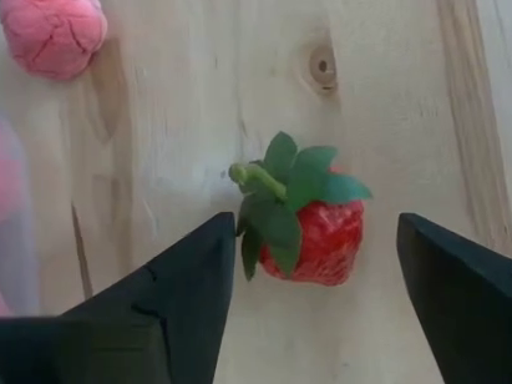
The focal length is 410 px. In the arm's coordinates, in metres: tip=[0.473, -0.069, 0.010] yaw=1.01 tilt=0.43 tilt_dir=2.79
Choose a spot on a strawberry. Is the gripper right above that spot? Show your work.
Strawberry: pixel (299, 217)
Spot straight below the gripper: (327, 230)
Offset right in the image ≈ -0.007 m
Offset up in the image ≈ 0.005 m
Image right, in the arm's axes = (cos(yaw), sin(yaw)) = (cos(1.01), sin(1.01)) = (0.532, 0.847)
Image up, in the arm's axes = (-sin(yaw), cos(yaw)) = (-0.847, 0.532)
Move = offset right × image right + offset up × image up = -0.007 × (0.532, 0.847) + 0.005 × (-0.847, 0.532) = (-0.008, -0.003) m
Target = tip + move = (0.473, -0.069) + (-0.008, -0.003) = (0.465, -0.072) m
Distance to move = √((-0.008)² + (-0.003)²) = 0.009 m
Lined up (within 0.02 m)? 0.009 < 0.02, so yes
